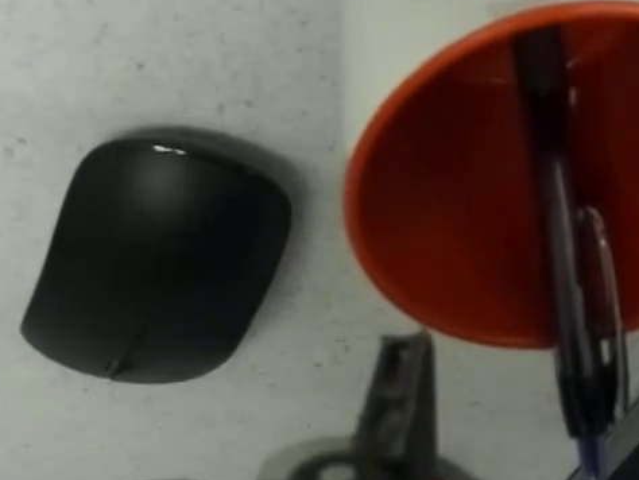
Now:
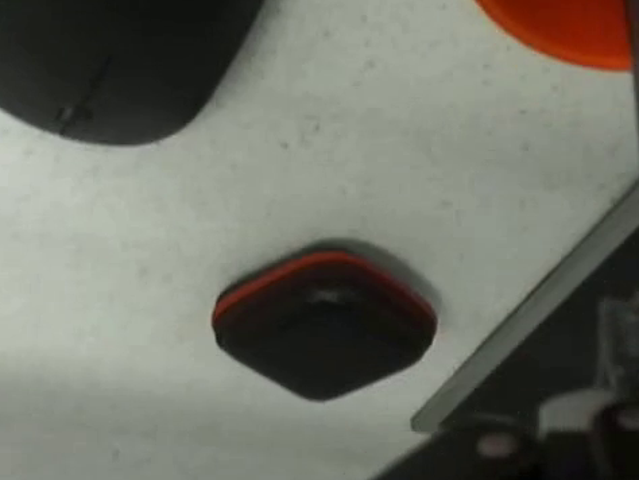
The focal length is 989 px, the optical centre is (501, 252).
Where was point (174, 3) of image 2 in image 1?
[201, 269]
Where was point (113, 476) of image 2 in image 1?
out of view
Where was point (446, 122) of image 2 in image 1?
hidden
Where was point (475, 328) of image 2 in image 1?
out of view
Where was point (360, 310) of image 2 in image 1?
out of view
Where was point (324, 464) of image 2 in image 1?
out of view
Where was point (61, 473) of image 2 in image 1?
out of view
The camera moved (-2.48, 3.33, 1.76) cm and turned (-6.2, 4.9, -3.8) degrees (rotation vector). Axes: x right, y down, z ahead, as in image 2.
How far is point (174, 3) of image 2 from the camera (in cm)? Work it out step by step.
In image 1: (201, 269)
Lens distortion: small
With the camera's turn undone = (201, 269) rotated by (6.2, -4.9, 3.8) degrees = (107, 137)
Shift in y = 137 - 3 = 134 px
Pixels from centre = 137 - 252 = -115 px
Depth = (focal length × move down - pixels from centre × move ahead) / shift = (989 × 3.33 - (-115) × 1.76) / 134 = (3293.37 - (-202.4)) / 134 = 3495.77 / 134 = 26.1 cm
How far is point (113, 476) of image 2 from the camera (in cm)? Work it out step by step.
In image 1: out of view, so can't triangulate
Depth by eye ≈ 50.7 cm
